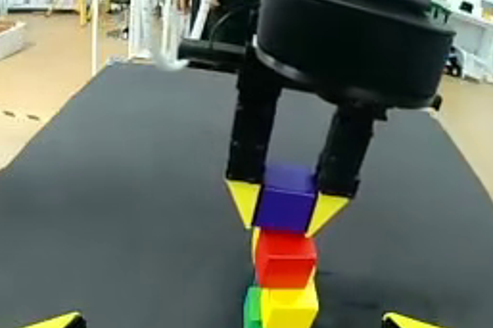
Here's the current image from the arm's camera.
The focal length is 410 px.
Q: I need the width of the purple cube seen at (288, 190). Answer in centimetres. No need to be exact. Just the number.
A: 3
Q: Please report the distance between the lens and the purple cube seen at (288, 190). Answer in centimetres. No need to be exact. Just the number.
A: 23
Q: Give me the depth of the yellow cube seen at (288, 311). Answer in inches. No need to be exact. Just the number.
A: 9
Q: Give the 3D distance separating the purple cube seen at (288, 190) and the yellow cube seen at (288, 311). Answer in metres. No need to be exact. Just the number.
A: 0.08
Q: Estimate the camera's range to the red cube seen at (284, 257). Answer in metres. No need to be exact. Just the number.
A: 0.23
